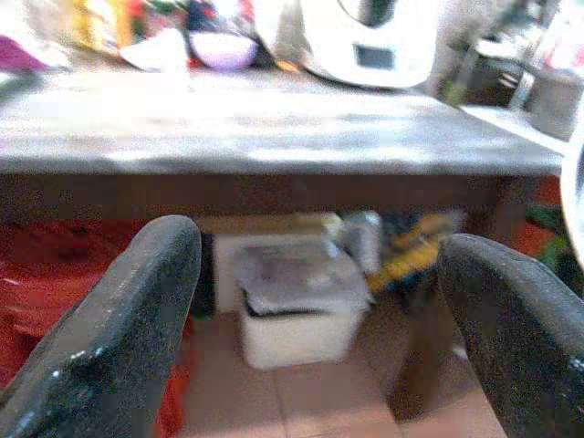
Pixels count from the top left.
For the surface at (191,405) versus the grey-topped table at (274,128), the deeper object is the surface at (191,405).
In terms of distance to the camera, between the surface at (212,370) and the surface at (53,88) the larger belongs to the surface at (212,370).
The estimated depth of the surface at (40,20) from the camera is 29 inches.
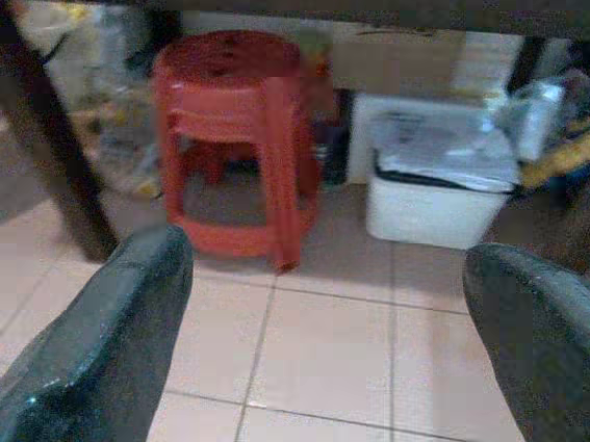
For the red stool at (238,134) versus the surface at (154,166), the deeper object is the surface at (154,166).
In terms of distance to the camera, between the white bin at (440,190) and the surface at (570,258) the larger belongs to the white bin at (440,190).
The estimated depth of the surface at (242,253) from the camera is 38 inches.
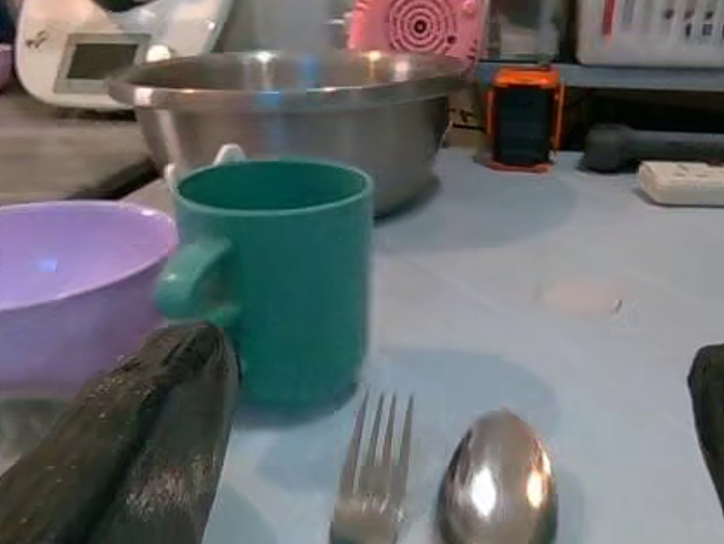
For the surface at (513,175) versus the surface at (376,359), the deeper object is the surface at (513,175).
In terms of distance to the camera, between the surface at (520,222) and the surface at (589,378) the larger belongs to the surface at (520,222).
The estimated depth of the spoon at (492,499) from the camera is 8 inches.
